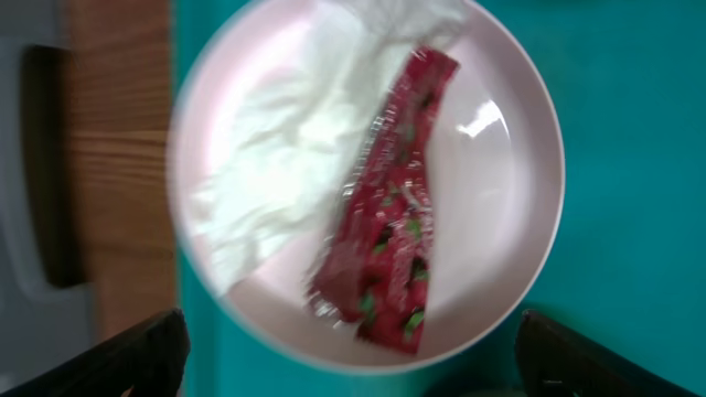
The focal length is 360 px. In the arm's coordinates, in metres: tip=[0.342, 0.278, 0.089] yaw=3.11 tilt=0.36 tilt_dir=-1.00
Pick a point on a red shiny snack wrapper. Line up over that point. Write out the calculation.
Red shiny snack wrapper: at (388, 175)
Spot straight below the gripper: (384, 252)
Gap right in the image ≈ 0.001 m
Gap up in the image ≈ 0.035 m
Image right, in the arm's axes = (cos(yaw), sin(yaw)) = (cos(3.11), sin(3.11)) = (-1.000, 0.032)
Image up, in the arm's axes = (-sin(yaw), cos(yaw)) = (-0.032, -1.000)
Move = gap right × image right + gap up × image up = 0.001 × (-1.000, 0.032) + 0.035 × (-0.032, -1.000) = (-0.002, -0.035) m
Goal = tip + move = (0.342, 0.278) + (-0.002, -0.035) = (0.340, 0.243) m
Length of the move = √((-0.002)² + (-0.035)²) = 0.035 m
Lined up already (within 0.02 m)? 0.035 ≥ 0.02, so no
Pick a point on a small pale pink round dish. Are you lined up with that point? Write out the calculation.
Small pale pink round dish: at (496, 148)
Spot straight below the gripper: (384, 252)
Gap right in the image ≈ 0.051 m
Gap up in the image ≈ 0.048 m
Image right, in the arm's axes = (cos(yaw), sin(yaw)) = (cos(3.11), sin(3.11)) = (-1.000, 0.032)
Image up, in the arm's axes = (-sin(yaw), cos(yaw)) = (-0.032, -1.000)
Move = gap right × image right + gap up × image up = 0.051 × (-1.000, 0.032) + 0.048 × (-0.032, -1.000) = (-0.053, -0.046) m
Goal = tip + move = (0.342, 0.278) + (-0.053, -0.046) = (0.289, 0.232) m
Length of the move = √((-0.053)² + (-0.046)²) = 0.070 m
Lined up (within 0.02 m)? 0.070 ≥ 0.02, so no
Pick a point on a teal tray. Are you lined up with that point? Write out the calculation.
Teal tray: at (616, 50)
Spot straight below the gripper: (384, 252)
Gap right in the image ≈ 0.098 m
Gap up in the image ≈ 0.091 m
Image right, in the arm's axes = (cos(yaw), sin(yaw)) = (cos(3.11), sin(3.11)) = (-1.000, 0.032)
Image up, in the arm's axes = (-sin(yaw), cos(yaw)) = (-0.032, -1.000)
Move = gap right × image right + gap up × image up = 0.098 × (-1.000, 0.032) + 0.091 × (-0.032, -1.000) = (-0.101, -0.088) m
Goal = tip + move = (0.342, 0.278) + (-0.101, -0.088) = (0.241, 0.190) m
Length of the move = √((-0.101)² + (-0.088)²) = 0.134 m
Lined up (within 0.02 m)? 0.134 ≥ 0.02, so no
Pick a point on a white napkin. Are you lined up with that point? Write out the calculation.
White napkin: at (266, 199)
Spot straight below the gripper: (384, 252)
Gap right in the image ≈ -0.071 m
Gap up in the image ≈ 0.019 m
Image right, in the arm's axes = (cos(yaw), sin(yaw)) = (cos(3.11), sin(3.11)) = (-1.000, 0.032)
Image up, in the arm's axes = (-sin(yaw), cos(yaw)) = (-0.032, -1.000)
Move = gap right × image right + gap up × image up = -0.071 × (-1.000, 0.032) + 0.019 × (-0.032, -1.000) = (0.070, -0.021) m
Goal = tip + move = (0.342, 0.278) + (0.070, -0.021) = (0.412, 0.257) m
Length of the move = √(0.070² + (-0.021)²) = 0.073 m
Lined up (within 0.02 m)? 0.073 ≥ 0.02, so no
